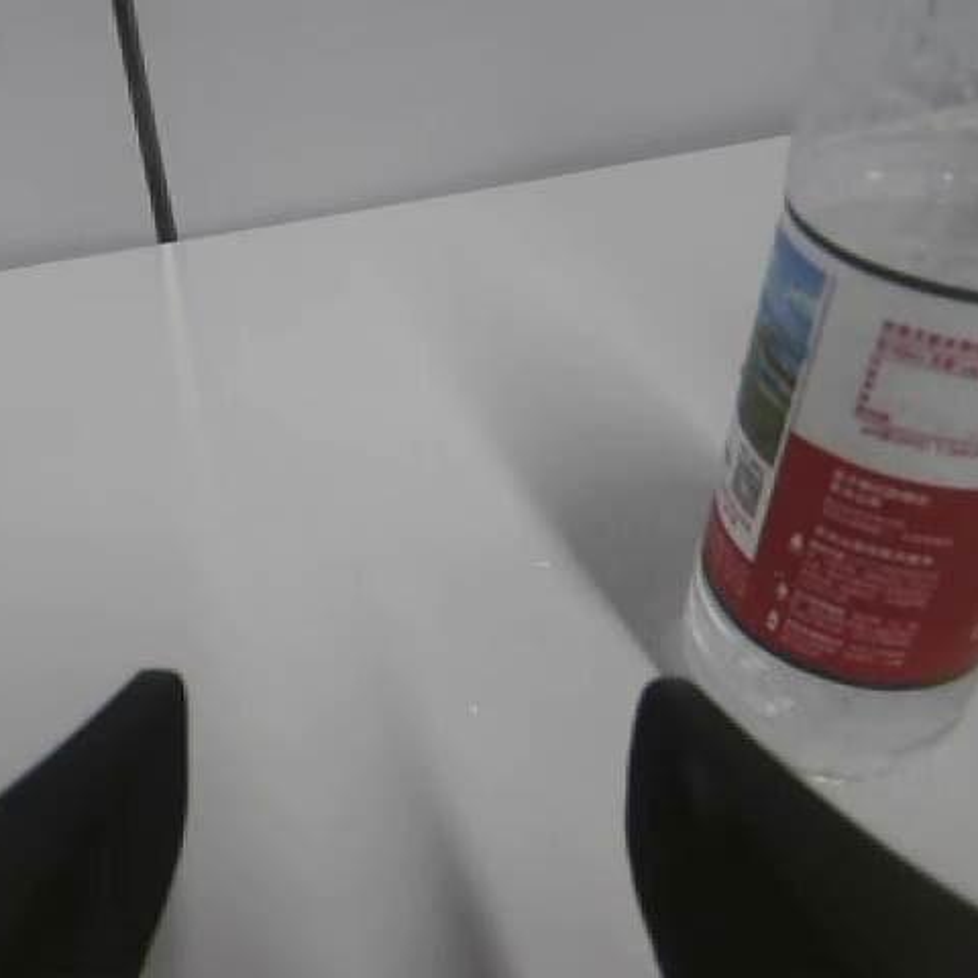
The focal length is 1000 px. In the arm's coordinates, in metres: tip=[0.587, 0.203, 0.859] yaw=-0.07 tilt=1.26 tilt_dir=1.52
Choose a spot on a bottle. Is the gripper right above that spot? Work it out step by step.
Bottle: at (881, 469)
Spot straight below the gripper: below the picture
Gap right in the picture ~ 0.076 m
Gap up in the picture ~ 0.055 m
Picture right, in the arm's axes = (cos(yaw), sin(yaw)) = (cos(-0.07), sin(-0.07)) = (0.998, -0.070)
Picture up, in the arm's axes = (-sin(yaw), cos(yaw)) = (0.070, 0.998)
Move = gap right * picture right + gap up * picture up = 0.076 * (0.998, -0.070) + 0.055 * (0.070, 0.998) = (0.080, 0.050) m
Goal = tip + move = (0.587, 0.203) + (0.080, 0.050) = (0.667, 0.253) m
Length of the move = sqrt(0.080**2 + 0.050**2) = 0.094 m
Lined up (within 0.02 m)? 0.094 >= 0.02, so no
